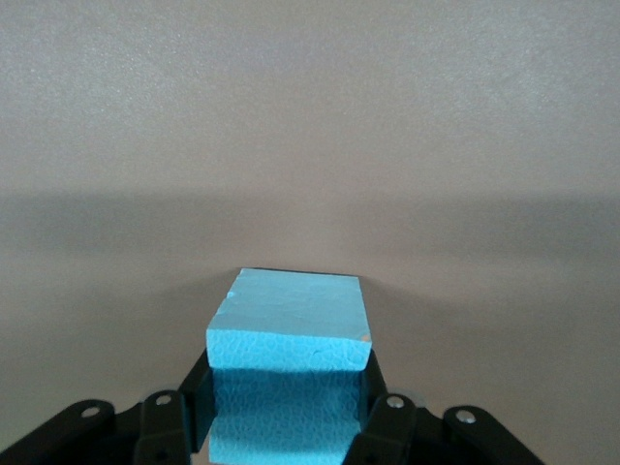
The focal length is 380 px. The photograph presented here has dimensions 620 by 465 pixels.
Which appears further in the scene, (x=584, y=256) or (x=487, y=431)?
(x=584, y=256)

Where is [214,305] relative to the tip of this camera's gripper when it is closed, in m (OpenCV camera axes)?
(-0.042, -0.026, 0.034)

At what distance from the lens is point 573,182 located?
0.177 m

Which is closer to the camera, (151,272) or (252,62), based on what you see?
(252,62)

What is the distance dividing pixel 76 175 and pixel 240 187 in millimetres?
82

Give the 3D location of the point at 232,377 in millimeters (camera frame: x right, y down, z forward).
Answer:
(-29, 51, 136)

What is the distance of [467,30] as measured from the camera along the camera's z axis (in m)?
0.162

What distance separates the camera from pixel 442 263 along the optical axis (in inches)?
7.43

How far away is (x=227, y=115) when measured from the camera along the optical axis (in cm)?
17.4

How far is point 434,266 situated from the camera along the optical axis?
189mm

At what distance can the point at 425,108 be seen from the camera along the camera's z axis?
17.1 centimetres

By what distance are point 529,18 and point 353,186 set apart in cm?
10.4

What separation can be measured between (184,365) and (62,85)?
15.3 centimetres

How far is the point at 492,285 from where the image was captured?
19.1cm

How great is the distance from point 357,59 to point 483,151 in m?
0.072

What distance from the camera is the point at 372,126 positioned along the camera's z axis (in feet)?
0.569

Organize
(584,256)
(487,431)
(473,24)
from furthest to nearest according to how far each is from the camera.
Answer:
1. (584,256)
2. (473,24)
3. (487,431)

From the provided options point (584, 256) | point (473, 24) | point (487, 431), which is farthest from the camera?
point (584, 256)

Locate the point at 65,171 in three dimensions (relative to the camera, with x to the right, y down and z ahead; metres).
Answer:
(-0.122, -0.032, 0.183)

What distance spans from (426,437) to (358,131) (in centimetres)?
12.7

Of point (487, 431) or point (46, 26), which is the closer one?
point (487, 431)

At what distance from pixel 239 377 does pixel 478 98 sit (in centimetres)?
15.6

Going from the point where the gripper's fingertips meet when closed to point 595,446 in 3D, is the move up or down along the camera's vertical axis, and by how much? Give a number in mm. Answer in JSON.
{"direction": "down", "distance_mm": 57}

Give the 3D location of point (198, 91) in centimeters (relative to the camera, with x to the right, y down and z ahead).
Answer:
(-5.3, -6.7, 17.2)

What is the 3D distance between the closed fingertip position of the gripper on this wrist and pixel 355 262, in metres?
0.064

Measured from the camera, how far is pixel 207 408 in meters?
0.135

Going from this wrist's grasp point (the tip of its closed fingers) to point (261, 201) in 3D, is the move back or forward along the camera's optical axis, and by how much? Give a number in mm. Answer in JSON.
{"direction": "forward", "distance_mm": 19}
